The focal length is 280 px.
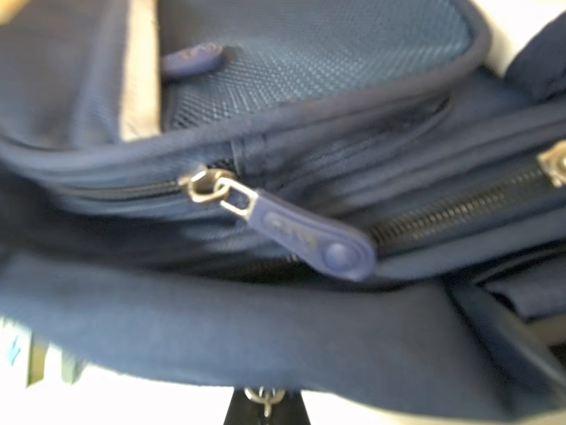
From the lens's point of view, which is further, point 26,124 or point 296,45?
point 296,45

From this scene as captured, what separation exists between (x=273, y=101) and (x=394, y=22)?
58mm

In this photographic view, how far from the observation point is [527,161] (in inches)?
3.39

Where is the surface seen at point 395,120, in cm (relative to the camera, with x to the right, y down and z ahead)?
(3.3, -2.6, 8.6)

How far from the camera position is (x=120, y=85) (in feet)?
0.27

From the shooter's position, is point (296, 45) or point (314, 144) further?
point (296, 45)

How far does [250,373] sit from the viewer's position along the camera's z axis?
0.09m

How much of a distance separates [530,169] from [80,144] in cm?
12.7

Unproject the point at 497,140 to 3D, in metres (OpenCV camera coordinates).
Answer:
(0.062, -0.020, 0.086)

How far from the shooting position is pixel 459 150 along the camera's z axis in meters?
0.09

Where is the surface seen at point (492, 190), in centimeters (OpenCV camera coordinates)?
(6.0, -0.6, 8.4)

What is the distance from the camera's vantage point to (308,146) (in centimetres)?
7.9

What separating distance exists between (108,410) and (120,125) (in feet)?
0.63

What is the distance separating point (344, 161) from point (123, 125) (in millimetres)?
64

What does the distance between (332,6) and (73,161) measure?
10.6 centimetres

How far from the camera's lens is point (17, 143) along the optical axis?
7.2 cm

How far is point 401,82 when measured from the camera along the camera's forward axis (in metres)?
0.08

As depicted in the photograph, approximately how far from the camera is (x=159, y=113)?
7.9 centimetres

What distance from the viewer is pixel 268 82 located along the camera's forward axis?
0.08 m

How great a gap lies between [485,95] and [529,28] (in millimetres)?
20
